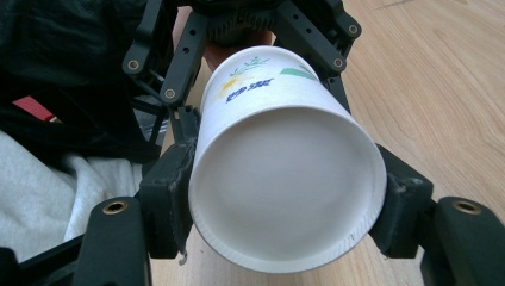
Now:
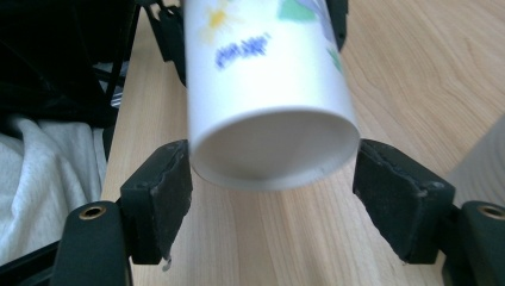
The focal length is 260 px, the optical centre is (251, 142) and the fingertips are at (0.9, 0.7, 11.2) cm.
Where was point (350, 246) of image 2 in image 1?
out of view
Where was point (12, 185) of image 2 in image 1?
[63, 214]
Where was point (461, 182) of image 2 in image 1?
out of view
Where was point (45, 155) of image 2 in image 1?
[95, 191]
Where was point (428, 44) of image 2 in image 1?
[465, 93]
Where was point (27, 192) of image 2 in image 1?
[80, 225]
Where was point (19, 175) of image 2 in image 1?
[71, 207]
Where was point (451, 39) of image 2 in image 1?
[491, 88]
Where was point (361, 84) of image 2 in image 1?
[394, 133]
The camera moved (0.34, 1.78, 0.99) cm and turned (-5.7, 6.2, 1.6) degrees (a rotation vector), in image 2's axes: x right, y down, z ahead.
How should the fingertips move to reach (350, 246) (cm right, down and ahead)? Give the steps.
In image 1: out of view, so can't triangulate
Estimated depth ≈ 16.3 cm
Right of the camera = (x - centre x) × depth / focal length = (350 - 251) × 16.3 / 260 = 6.2 cm
Down from the camera = (y - centre y) × depth / focal length = (246 - 142) × 16.3 / 260 = 6.5 cm
From the fingertips = (right, down, depth) - fingertips = (6.2, 6.5, 16.3) - (0.9, 0.7, 11.2) = (5.3, 5.8, 5.1) cm
Between the fingers? no
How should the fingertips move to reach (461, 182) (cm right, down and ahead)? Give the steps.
In image 1: out of view, so can't triangulate
Estimated depth ≈ 13.0 cm
Right of the camera = (x - centre x) × depth / focal length = (461 - 251) × 13.0 / 260 = 10.5 cm
Down from the camera = (y - centre y) × depth / focal length = (182 - 142) × 13.0 / 260 = 2.0 cm
From the fingertips = (right, down, depth) - fingertips = (10.5, 2.0, 13.0) - (0.9, 0.7, 11.2) = (9.6, 1.3, 1.8) cm
Between the fingers? no
